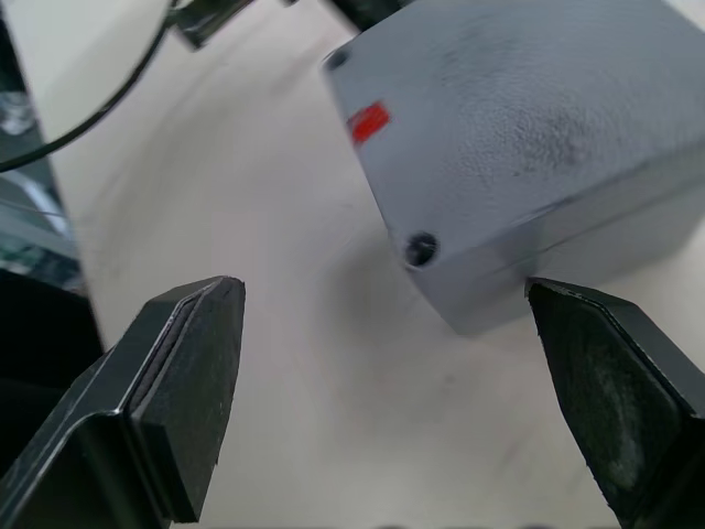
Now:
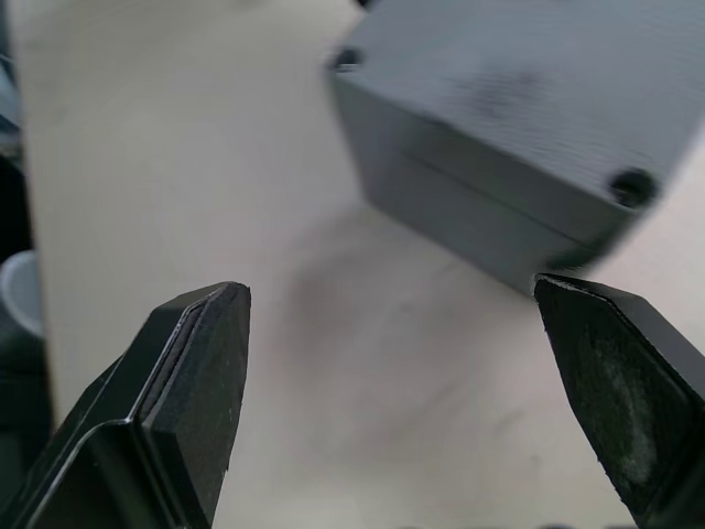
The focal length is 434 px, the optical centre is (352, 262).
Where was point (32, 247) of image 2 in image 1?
hidden
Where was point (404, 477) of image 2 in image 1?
out of view
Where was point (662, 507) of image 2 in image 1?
on the gripper
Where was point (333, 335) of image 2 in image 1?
[417, 427]
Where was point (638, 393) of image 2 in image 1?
on the gripper
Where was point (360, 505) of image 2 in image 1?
out of view
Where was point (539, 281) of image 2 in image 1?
on the gripper
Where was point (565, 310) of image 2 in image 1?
on the gripper
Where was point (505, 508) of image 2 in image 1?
out of view
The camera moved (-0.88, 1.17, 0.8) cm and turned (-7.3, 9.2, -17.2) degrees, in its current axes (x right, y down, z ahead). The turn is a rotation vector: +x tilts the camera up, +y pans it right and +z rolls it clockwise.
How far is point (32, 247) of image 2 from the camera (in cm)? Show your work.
Same point in image 1: hidden, so can't triangulate
Estimated depth: about 16.8 cm
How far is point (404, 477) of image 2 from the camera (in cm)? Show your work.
Same point in image 1: out of view, so can't triangulate
Estimated depth: about 10.9 cm
